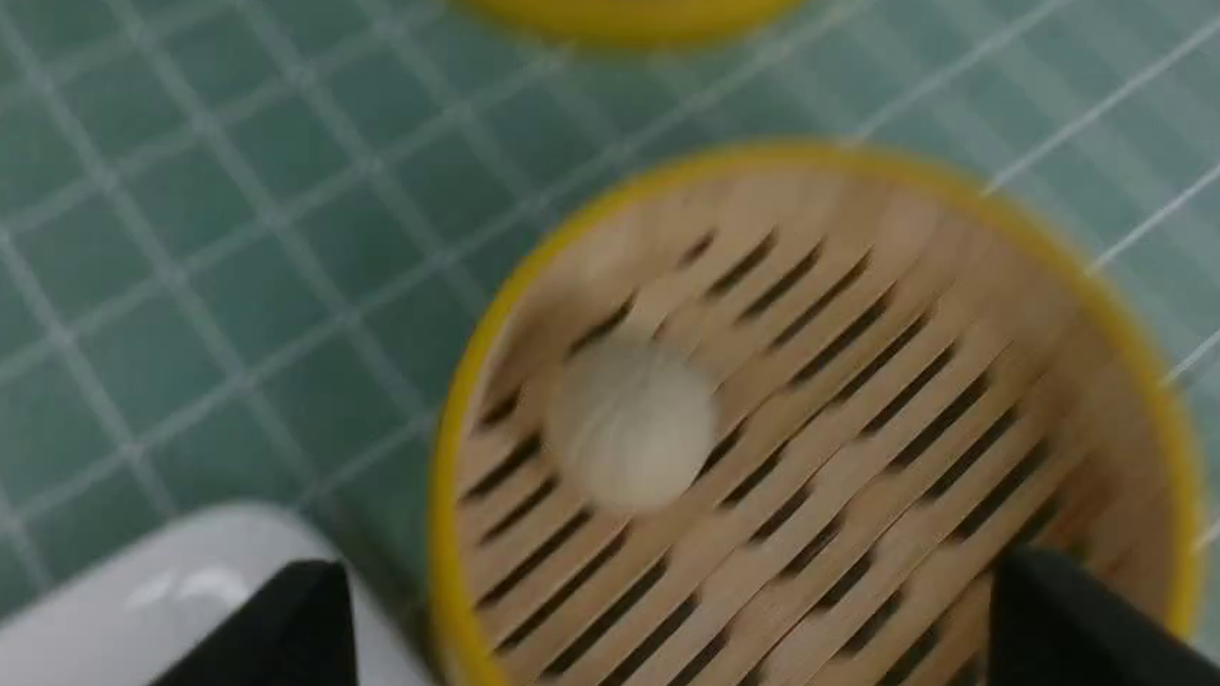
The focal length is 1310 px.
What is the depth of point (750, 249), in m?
0.47
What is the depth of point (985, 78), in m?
0.56
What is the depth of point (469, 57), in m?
0.53
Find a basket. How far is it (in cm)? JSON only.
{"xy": [711, 653], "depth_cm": 39.7}
